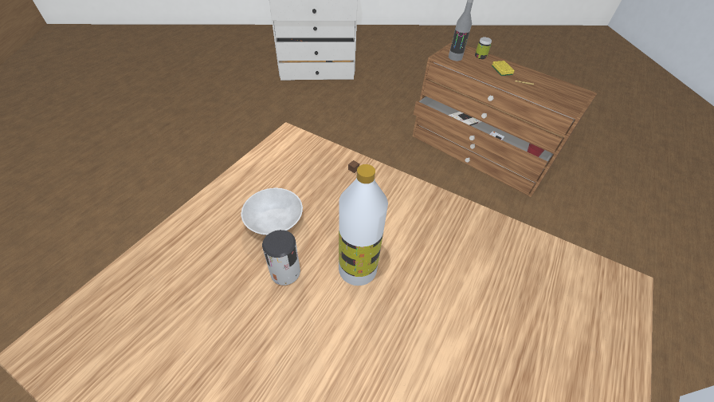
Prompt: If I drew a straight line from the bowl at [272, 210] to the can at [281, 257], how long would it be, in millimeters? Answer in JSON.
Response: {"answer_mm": 245}

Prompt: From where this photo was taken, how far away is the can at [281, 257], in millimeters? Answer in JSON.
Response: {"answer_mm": 678}

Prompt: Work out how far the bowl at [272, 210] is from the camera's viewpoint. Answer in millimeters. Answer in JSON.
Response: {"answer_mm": 897}

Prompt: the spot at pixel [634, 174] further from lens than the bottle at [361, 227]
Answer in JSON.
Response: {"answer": true}

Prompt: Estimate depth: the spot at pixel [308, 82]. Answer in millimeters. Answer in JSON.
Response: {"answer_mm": 2708}

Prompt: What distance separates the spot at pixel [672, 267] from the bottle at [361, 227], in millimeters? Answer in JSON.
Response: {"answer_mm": 1940}

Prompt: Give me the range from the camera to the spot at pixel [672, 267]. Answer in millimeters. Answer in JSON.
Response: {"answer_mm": 1732}

